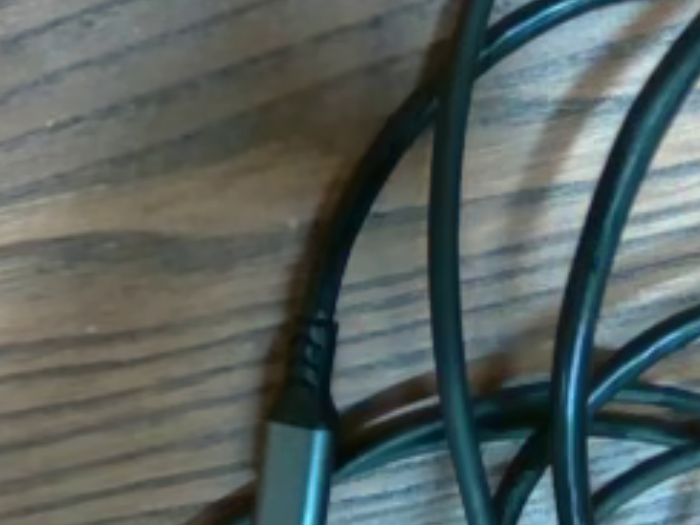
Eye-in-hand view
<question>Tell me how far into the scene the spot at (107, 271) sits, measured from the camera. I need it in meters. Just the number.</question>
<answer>0.147</answer>
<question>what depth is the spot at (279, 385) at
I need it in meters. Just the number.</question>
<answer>0.150</answer>
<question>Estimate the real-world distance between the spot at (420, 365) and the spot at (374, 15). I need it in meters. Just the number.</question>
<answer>0.054</answer>
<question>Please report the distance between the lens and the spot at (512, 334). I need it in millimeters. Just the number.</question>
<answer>146</answer>
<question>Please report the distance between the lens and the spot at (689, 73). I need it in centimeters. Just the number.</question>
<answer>12.0</answer>
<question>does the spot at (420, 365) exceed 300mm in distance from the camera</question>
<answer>no</answer>
